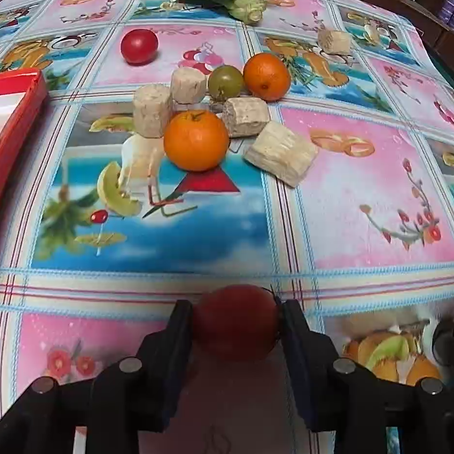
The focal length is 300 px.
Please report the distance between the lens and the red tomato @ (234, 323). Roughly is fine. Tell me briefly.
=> The red tomato @ (234, 323) sits about 4 in away.
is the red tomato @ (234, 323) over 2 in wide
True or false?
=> False.
